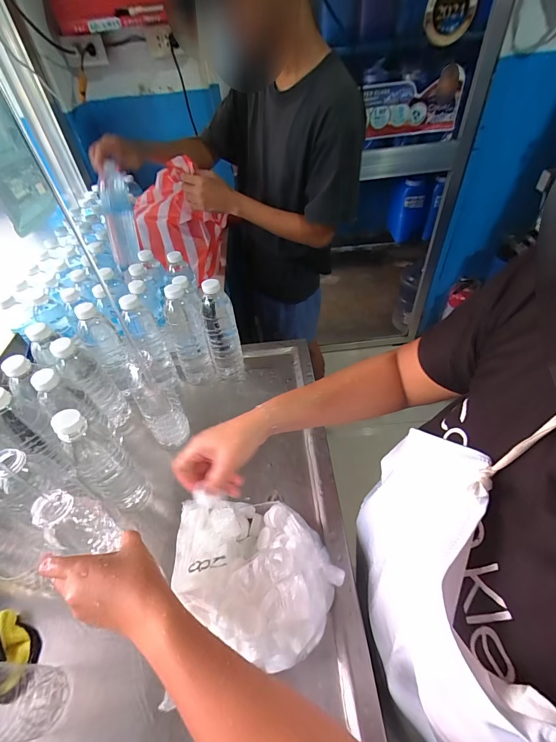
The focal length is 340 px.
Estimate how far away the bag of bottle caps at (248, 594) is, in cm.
42.5
